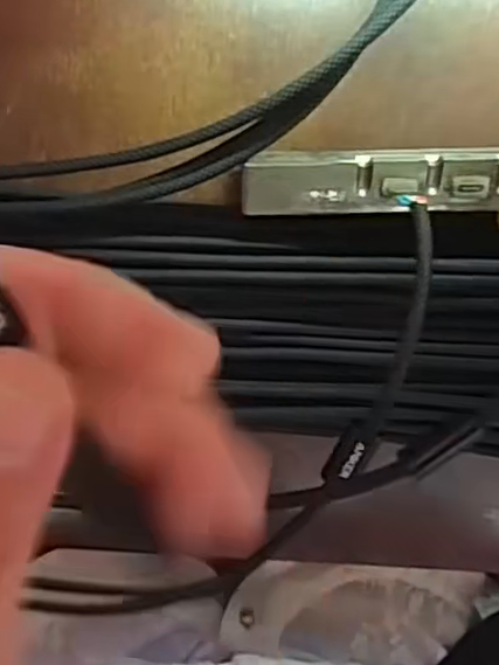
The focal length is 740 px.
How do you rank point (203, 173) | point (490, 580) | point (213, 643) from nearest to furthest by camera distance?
point (203, 173) < point (213, 643) < point (490, 580)

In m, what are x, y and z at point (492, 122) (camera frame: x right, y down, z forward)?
(0.079, -0.070, 0.254)

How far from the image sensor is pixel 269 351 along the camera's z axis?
241mm

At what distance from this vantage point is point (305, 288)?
0.245 metres

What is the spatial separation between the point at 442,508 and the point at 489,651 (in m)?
0.155

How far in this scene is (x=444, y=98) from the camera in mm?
251

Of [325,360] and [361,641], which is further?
[361,641]

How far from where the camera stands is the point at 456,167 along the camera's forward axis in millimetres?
239

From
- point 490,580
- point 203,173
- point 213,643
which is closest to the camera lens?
point 203,173

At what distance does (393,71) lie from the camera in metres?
0.248

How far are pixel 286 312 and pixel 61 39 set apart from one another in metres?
0.116

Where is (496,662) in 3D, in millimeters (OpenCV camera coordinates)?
(121, 163, 383)

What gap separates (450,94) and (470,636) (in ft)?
0.887

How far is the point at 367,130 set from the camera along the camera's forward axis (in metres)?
0.252

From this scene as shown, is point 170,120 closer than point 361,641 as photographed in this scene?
Yes

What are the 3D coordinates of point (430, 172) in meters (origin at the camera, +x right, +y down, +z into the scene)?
(0.056, -0.050, 0.238)

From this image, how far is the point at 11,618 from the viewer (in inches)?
3.71

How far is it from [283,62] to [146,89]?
0.046m

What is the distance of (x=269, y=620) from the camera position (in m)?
0.358

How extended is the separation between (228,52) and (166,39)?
0.021m

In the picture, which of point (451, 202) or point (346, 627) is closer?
point (451, 202)

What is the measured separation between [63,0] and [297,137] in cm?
8.8

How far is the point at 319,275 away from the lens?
9.56 inches
